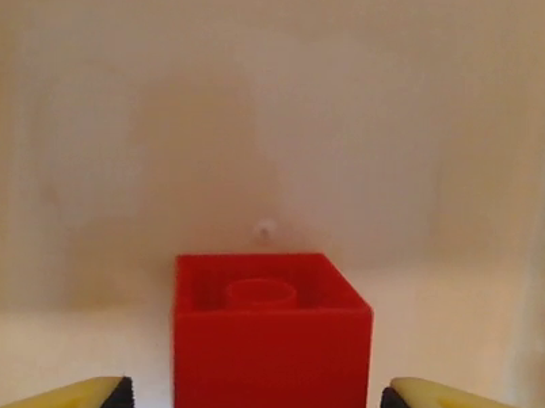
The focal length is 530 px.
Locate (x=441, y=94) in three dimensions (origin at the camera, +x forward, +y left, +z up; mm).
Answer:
(114, -36, 23)

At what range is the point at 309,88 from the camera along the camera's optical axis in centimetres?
10.9

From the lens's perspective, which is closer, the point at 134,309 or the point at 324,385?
the point at 324,385

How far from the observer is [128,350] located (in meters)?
0.11

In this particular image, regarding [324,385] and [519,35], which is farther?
[519,35]

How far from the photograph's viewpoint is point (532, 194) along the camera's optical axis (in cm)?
12.0

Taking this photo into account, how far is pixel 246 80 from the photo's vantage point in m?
0.11

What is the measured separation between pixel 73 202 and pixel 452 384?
0.09 metres

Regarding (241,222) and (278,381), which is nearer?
(278,381)

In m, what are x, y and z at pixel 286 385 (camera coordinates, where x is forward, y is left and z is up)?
(0.084, -0.002, -0.029)

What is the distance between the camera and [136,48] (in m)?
0.10

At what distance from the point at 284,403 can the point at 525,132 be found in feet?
0.26

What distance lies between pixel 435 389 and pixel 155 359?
0.06 meters

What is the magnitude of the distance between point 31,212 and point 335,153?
63mm

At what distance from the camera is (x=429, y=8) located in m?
0.11

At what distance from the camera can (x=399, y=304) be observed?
0.394 feet

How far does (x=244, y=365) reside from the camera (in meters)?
0.08

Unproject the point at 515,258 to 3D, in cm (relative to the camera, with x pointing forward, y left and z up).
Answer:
(12.3, -5.5, -1.2)

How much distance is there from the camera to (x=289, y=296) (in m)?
0.09

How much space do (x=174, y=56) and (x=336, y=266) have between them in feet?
0.18
